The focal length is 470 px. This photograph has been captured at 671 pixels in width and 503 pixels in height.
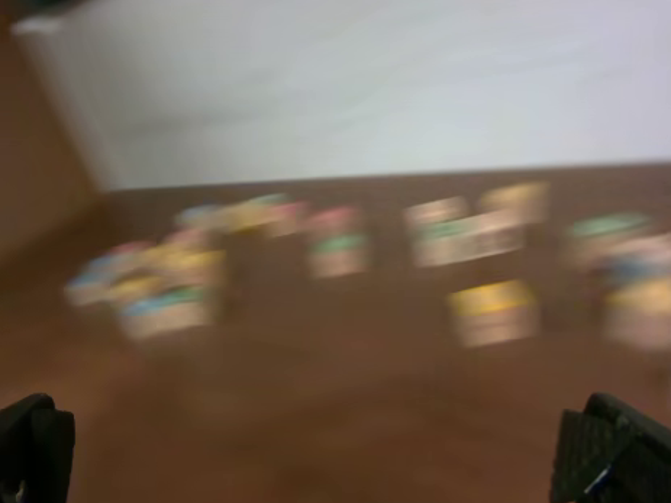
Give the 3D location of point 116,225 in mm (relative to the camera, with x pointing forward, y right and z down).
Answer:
(825, -401, -48)

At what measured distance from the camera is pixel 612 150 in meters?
0.550

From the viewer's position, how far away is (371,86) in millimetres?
638

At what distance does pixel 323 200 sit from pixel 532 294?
0.348m

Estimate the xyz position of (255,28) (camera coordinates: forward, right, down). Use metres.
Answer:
(0.670, -0.116, -0.324)

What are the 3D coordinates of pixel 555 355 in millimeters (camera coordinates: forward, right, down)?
(331, 147, 70)

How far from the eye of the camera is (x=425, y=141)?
2.119 feet

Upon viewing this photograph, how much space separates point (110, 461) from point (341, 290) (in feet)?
0.802

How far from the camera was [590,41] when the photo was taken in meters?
0.503

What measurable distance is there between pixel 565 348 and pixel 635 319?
0.045m

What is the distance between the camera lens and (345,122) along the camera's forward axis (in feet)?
2.247

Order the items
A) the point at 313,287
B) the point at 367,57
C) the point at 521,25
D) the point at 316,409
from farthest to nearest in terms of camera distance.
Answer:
the point at 367,57
the point at 521,25
the point at 313,287
the point at 316,409

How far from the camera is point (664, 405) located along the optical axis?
28.2 cm

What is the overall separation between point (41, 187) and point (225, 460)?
88.5 centimetres

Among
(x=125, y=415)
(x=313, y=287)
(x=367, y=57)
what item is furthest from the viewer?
(x=367, y=57)

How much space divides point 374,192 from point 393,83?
14.3cm

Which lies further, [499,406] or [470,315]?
[470,315]

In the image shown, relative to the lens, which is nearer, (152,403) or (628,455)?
(628,455)

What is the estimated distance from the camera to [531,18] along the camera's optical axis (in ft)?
1.688

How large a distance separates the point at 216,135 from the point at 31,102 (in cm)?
45.3

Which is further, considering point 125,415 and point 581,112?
point 581,112

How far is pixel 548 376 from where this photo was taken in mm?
317

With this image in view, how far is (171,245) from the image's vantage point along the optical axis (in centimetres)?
60.1
